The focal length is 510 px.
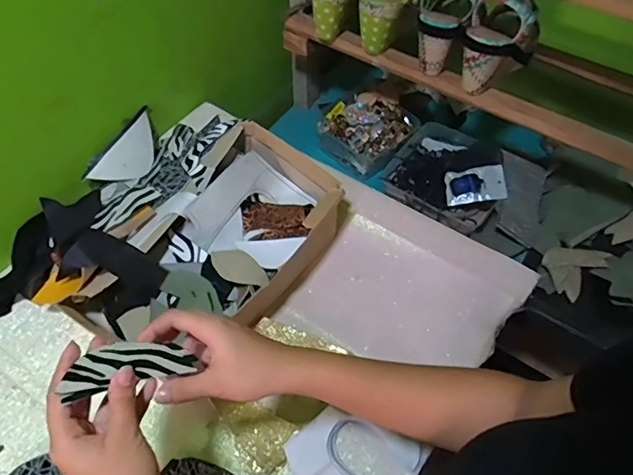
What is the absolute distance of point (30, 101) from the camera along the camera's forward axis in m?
0.622

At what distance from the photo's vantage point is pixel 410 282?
2.343 feet

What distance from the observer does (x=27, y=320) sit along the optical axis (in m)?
0.665

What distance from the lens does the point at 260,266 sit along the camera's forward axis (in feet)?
2.196

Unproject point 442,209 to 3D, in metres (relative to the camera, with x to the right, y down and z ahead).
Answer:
(0.219, -0.049, 0.879)

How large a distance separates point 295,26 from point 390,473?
2.305ft

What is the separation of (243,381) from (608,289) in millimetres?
698

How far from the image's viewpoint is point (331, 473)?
0.548 meters

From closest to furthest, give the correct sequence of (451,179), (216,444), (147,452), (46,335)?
(147,452) < (216,444) < (46,335) < (451,179)

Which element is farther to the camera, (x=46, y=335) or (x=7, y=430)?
(x=46, y=335)

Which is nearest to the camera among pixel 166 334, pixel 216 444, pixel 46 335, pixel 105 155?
pixel 166 334

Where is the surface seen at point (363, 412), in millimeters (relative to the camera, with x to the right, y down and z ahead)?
(40, 148, 427)

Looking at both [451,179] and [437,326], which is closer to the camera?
[437,326]

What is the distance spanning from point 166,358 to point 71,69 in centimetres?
43.4

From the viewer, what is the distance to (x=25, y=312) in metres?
0.670

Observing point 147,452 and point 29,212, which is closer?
point 147,452

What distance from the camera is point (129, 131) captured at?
0.764 metres

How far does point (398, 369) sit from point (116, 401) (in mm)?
224

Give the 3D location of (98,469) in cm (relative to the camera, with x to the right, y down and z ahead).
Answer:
(-14.8, 15.7, 34.2)

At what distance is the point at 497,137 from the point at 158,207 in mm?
737

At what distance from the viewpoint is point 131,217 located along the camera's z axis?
0.697m

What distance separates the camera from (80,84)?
0.669 meters

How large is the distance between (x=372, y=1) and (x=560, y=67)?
1.166 ft
